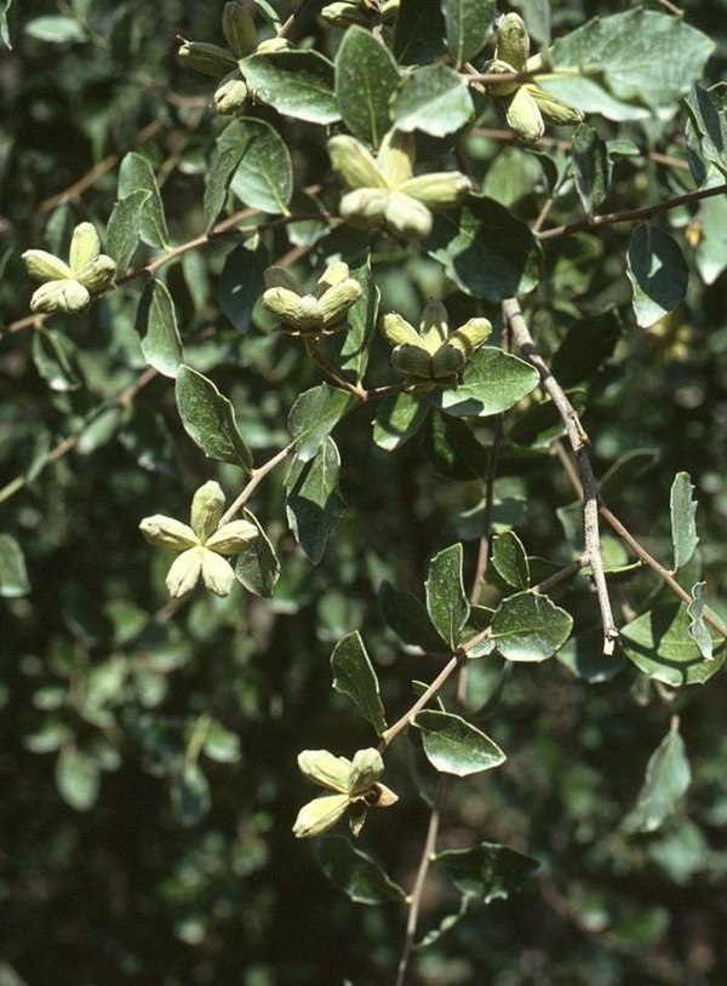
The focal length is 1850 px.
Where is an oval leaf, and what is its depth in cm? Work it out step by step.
Position in the image: (210, 419)
Endpoints: (179, 367), (247, 471)
Size in the image = √((247 − 179)² + (471 − 367)²) = 124 px
Real size ≈ 3.4 cm
Depth = focal length × real size ÷ size in the image = 1850 × 3.4 ÷ 124 = 50.7 cm
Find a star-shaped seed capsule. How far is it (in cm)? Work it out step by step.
Position in the image: (391, 185)
Endpoints: (331, 161), (451, 207)
Size in the image = √((451 − 331)² + (207 − 161)²) = 129 px
Real size ≈ 3.0 cm
Depth = focal length × real size ÷ size in the image = 1850 × 3.0 ÷ 129 = 43.0 cm
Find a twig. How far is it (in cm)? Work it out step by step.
Position in the image: (580, 460)
Endpoints: (515, 298), (612, 652)
Size in the image = √((612 − 515)² + (652 − 298)²) = 367 px
Real size ≈ 9.8 cm
Depth = focal length × real size ÷ size in the image = 1850 × 9.8 ÷ 367 = 49.4 cm
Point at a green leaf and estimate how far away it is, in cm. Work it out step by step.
Position in the image: (629, 63)
Endpoints: (538, 80), (713, 47)
Size in the image = √((713 − 538)² + (80 − 47)²) = 178 px
Real size ≈ 4.2 cm
Depth = focal length × real size ÷ size in the image = 1850 × 4.2 ÷ 178 = 43.7 cm
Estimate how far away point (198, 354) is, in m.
0.670
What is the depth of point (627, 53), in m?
0.442
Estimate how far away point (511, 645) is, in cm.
49.1
